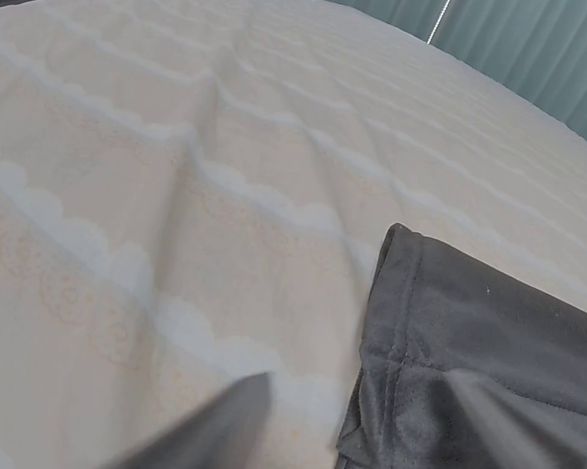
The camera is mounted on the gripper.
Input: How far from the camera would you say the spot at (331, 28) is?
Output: 54.7 cm
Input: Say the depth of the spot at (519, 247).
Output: 19.7 cm
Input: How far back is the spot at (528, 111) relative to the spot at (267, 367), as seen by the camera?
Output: 55.8 cm
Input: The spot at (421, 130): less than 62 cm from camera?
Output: yes
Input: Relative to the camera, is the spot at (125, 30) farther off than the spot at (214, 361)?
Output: yes
